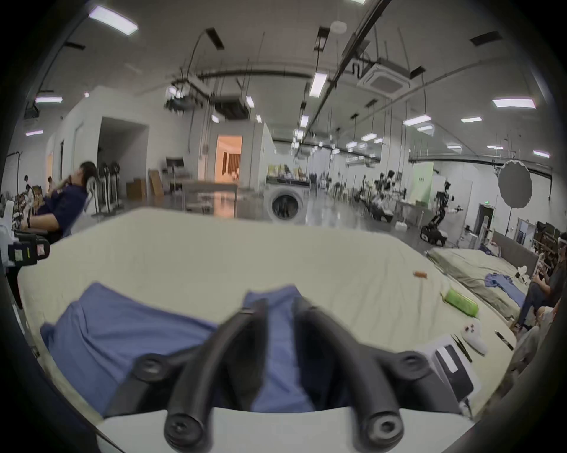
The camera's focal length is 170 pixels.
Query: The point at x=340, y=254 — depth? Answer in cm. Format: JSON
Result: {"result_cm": 70.3}
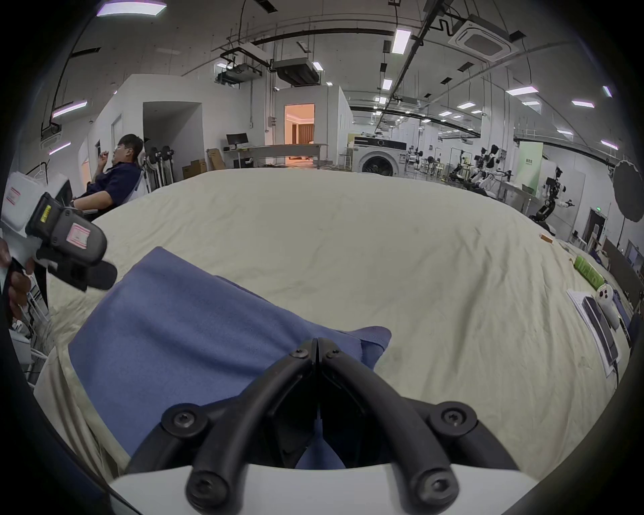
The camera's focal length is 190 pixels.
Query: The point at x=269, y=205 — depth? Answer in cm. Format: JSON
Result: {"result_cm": 38.9}
